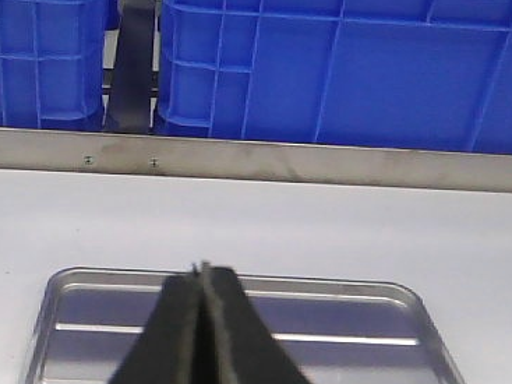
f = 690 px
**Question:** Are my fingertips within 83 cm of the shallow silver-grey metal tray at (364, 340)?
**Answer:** Yes

